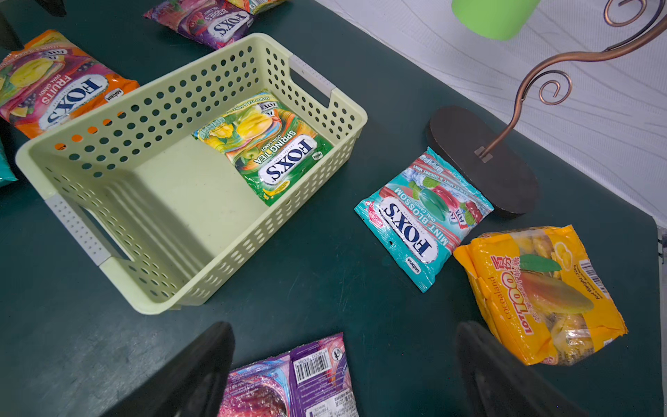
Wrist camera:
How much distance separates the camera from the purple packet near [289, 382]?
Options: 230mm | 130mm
230mm
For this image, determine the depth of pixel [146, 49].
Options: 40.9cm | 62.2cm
40.9cm
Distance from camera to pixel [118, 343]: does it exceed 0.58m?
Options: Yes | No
No
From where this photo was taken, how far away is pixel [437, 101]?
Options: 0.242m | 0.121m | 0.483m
0.483m
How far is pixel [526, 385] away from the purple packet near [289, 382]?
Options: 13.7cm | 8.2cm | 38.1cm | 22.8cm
22.8cm
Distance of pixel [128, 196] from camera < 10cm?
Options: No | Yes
No
